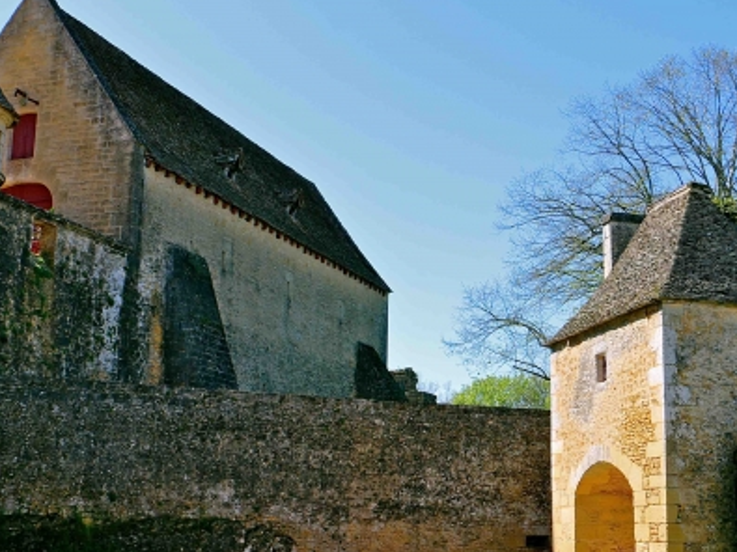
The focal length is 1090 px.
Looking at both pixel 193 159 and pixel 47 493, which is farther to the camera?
pixel 193 159

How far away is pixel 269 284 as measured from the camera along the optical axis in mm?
27979

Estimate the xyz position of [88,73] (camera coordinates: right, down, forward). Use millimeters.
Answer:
(-6032, -4379, 24444)

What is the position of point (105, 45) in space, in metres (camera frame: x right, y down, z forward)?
(-6.29, -5.54, 27.12)

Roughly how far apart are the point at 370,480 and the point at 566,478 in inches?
133

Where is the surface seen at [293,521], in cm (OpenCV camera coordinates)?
(-123, 409, 1827)

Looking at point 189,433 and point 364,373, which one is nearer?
point 189,433

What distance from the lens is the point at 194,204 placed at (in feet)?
82.4

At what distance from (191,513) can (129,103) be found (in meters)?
10.9

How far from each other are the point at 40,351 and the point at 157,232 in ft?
16.4

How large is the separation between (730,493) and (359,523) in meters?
6.50

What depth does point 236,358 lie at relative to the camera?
26.0 m

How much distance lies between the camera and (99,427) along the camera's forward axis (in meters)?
17.4

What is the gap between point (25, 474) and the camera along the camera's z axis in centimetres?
1672

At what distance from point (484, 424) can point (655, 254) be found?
478 cm

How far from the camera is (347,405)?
756 inches

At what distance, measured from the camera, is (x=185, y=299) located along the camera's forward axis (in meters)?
23.4

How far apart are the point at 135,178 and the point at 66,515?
850 cm

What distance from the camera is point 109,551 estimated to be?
55.5ft

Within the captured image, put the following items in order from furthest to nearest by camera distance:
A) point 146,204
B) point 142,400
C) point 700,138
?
1. point 700,138
2. point 146,204
3. point 142,400

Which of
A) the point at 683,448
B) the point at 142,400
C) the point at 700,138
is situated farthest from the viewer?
the point at 700,138

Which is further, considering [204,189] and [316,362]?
[316,362]

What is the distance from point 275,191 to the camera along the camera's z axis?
31057 mm
